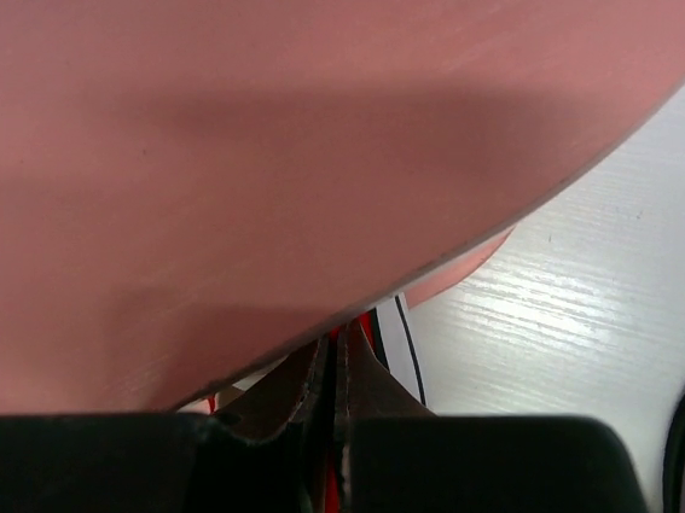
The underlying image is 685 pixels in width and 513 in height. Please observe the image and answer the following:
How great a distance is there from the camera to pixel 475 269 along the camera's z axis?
0.752ft

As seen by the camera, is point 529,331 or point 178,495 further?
point 529,331

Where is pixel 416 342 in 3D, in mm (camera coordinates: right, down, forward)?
(36, 42, 234)

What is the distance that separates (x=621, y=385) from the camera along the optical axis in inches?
8.41

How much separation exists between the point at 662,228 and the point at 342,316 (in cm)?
18.2

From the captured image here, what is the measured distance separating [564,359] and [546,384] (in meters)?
0.01

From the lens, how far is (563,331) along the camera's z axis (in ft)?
0.72

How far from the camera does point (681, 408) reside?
20.8cm

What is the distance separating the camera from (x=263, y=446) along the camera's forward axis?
43 mm

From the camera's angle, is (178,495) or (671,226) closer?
(178,495)

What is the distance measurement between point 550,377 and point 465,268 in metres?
0.07

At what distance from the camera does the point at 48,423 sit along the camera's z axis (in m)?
0.03

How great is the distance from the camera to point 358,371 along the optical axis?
9.8 cm

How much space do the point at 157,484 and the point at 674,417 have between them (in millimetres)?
247

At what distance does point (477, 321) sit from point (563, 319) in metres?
0.04

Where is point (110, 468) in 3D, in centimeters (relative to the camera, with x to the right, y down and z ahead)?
(-1.6, 1.4, 3.2)

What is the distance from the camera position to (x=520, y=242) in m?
0.23

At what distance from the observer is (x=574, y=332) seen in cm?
22.0

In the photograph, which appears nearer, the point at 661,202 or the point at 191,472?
the point at 191,472

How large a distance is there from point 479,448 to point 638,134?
0.24 meters

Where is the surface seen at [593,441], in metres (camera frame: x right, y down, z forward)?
(0.018, 0.013, 0.032)
